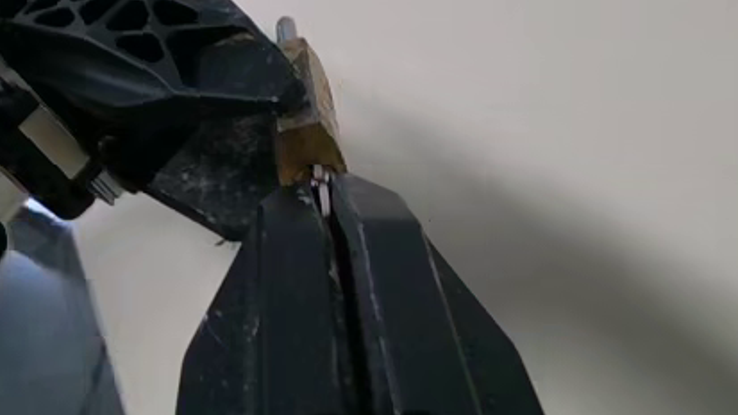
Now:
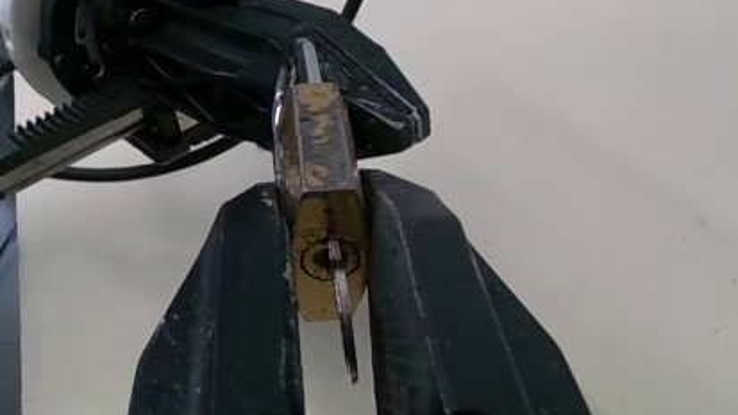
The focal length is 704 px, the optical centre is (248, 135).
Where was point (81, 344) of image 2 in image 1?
[180, 331]
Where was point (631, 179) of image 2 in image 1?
out of view
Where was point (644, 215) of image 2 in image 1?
out of view
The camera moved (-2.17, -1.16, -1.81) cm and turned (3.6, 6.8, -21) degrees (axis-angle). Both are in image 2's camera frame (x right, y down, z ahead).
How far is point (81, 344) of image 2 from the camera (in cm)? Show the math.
Same point in image 1: (180, 331)
Lens distortion: small
Without the rotation = (180, 331) rotated by (-3.6, -6.8, 21) degrees = (17, 329)
Disparity in x = 17 - 81 = -64 px
Pixels from centre = 17 - 248 = -231 px
Depth = (focal length * move right - pixels from centre * move ahead) / disparity = (704 * (-2.17) - (-231) * (-1.81)) / (-64) = (-1527.68 - 418.11) / (-64) = -1945.79 / (-64) = 30.4 cm
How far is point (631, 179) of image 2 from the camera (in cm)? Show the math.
Same point in image 1: out of view, so can't triangulate
Depth ~ 27.2 cm
